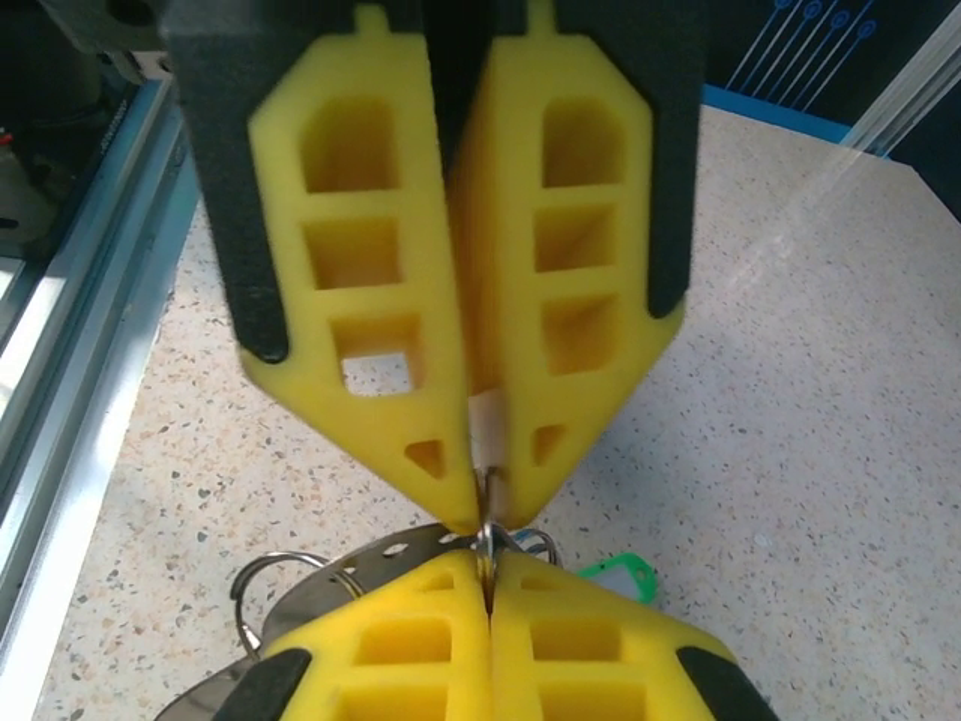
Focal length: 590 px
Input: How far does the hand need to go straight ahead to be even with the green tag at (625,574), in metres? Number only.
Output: 0.110
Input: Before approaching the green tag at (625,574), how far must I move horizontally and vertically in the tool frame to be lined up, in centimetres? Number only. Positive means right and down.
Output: [5.7, 11.1]
